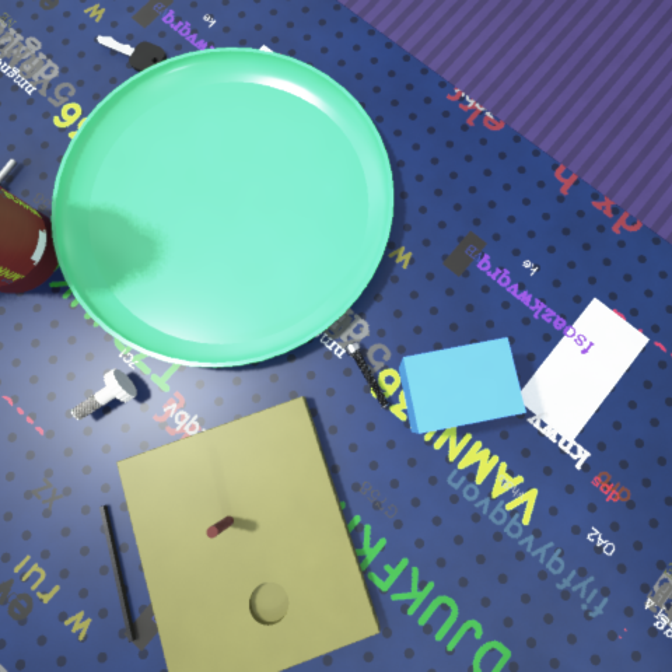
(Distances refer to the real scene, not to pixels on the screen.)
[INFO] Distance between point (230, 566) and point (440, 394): 14 cm
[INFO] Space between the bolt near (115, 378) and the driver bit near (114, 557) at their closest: 5 cm
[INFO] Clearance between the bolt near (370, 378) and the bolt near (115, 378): 12 cm
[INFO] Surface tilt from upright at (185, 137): 90 deg
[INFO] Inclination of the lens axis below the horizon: 79 deg
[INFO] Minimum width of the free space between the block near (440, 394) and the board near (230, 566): 5 cm
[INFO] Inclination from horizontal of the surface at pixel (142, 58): 0 deg
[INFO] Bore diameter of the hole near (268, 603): 2 cm
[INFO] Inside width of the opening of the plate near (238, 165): 20 cm
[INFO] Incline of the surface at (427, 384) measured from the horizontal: 0 deg
